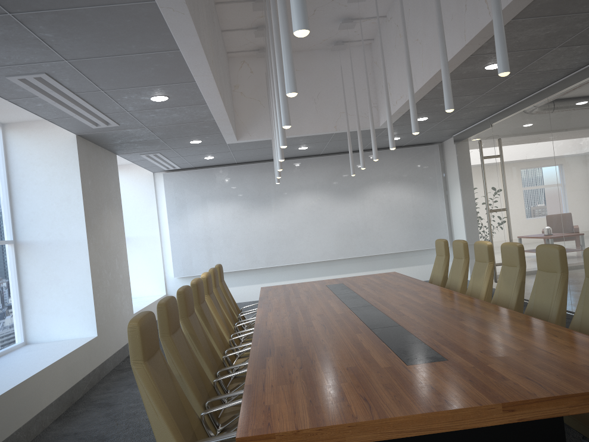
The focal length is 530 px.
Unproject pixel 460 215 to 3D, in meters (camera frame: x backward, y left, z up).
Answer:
(-12.17, -3.82, 0.13)

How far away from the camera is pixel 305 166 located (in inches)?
494

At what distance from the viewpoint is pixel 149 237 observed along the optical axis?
12508mm

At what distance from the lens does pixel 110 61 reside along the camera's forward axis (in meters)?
4.77

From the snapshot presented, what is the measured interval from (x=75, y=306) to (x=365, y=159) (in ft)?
24.6

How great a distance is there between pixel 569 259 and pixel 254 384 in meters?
6.29

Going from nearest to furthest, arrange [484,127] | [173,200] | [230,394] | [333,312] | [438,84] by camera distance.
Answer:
[230,394]
[333,312]
[438,84]
[484,127]
[173,200]

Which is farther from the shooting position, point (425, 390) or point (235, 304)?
point (235, 304)

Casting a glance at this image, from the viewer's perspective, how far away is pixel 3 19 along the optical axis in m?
3.72

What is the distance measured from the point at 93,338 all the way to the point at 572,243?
22.9 ft

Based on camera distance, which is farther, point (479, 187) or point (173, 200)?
point (173, 200)

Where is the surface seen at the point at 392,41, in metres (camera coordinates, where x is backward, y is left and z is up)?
(-8.15, -1.51, 2.77)

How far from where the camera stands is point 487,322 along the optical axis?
13.9 ft

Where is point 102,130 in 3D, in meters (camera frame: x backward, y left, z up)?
(-7.54, 2.73, 1.28)

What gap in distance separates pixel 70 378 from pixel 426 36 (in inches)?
239

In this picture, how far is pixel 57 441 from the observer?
205 inches

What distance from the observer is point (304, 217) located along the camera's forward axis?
12.5 m

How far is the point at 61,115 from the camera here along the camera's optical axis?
21.2 feet

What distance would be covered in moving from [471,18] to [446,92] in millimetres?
1419

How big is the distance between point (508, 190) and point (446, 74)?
5.92 meters

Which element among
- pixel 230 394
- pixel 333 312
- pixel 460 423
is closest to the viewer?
pixel 460 423

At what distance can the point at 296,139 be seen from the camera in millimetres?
10044

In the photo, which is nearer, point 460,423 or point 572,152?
point 460,423
